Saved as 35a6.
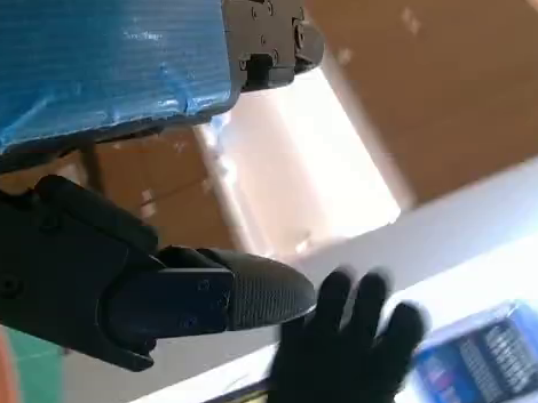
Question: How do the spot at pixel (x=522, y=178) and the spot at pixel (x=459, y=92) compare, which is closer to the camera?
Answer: The spot at pixel (x=522, y=178).

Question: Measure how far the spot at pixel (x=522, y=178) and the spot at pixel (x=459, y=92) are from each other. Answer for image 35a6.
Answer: 0.90 m.

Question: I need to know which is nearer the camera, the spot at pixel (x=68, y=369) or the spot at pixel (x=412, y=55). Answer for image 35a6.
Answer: The spot at pixel (x=68, y=369).

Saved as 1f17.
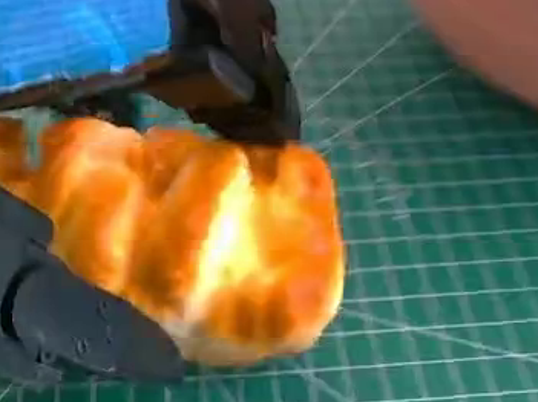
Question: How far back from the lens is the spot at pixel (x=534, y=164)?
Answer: 0.21 m.

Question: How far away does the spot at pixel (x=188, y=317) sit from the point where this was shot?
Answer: 0.13 m.

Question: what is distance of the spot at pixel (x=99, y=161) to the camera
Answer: 0.13 m.

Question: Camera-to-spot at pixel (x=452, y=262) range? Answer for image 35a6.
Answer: 0.94 m.

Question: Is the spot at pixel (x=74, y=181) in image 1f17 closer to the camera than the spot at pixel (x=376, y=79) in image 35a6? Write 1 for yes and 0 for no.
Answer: 1

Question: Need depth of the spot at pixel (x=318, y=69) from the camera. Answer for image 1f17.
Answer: 0.22 m.

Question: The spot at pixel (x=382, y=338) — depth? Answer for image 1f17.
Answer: 0.17 m.

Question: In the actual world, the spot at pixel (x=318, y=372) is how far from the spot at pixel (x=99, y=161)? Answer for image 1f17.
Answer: 0.08 m.

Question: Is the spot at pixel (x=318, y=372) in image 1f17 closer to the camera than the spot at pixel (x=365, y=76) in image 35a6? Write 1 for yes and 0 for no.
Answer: 1

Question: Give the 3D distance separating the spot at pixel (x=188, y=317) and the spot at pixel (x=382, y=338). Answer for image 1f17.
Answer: 0.06 m.

